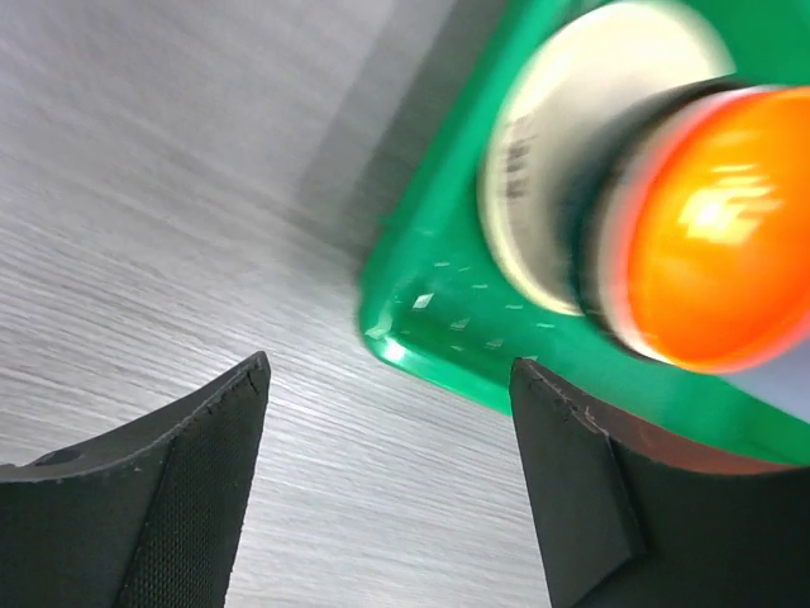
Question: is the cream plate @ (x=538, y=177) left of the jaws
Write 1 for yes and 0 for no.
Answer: 0

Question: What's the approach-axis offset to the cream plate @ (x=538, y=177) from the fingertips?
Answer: Something like 0.118m.

